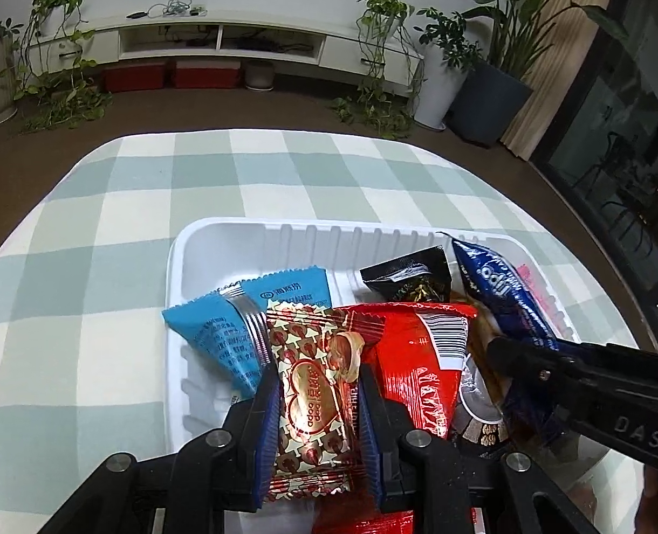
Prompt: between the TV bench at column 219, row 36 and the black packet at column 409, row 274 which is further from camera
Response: TV bench

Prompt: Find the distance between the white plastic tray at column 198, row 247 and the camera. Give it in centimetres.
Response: 17.1

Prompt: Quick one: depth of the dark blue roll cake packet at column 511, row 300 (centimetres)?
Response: 14.8

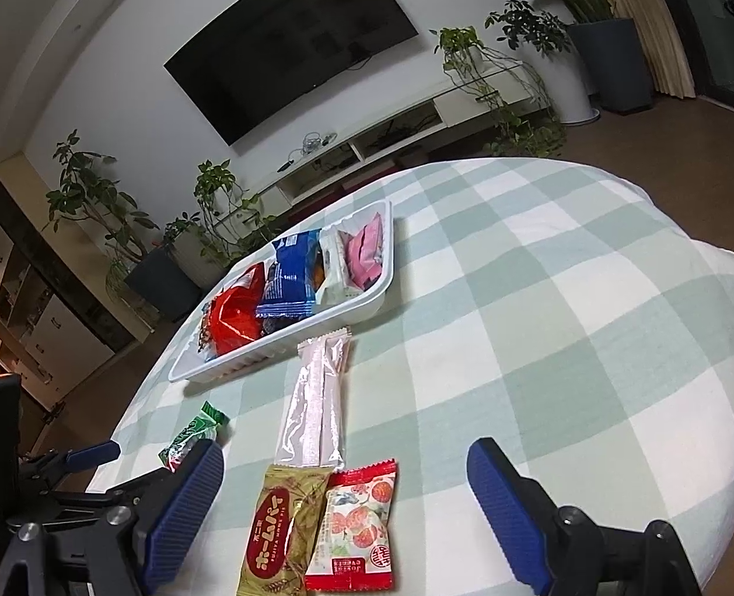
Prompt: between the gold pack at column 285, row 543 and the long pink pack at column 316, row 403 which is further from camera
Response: long pink pack

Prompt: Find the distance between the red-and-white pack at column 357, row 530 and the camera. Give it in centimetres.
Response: 13.4

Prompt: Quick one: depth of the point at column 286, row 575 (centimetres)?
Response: 12.3

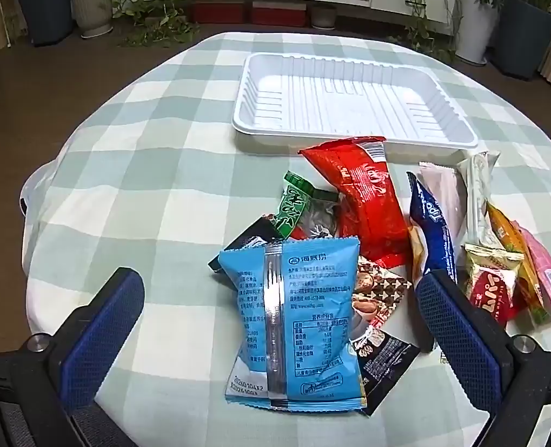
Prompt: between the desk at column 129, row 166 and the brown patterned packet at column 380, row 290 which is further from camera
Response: desk

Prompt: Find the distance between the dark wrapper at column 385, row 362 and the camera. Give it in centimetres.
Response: 18.4

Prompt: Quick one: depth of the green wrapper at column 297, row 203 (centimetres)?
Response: 26.8

